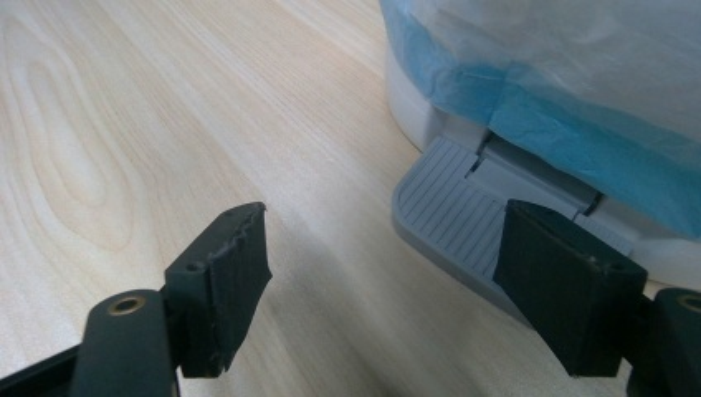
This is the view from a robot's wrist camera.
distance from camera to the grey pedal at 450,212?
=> 0.117 metres
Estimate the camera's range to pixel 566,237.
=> 0.072 metres
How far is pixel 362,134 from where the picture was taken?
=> 0.151 metres
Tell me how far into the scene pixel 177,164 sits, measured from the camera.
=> 0.140 metres
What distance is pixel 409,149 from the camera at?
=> 0.147 metres
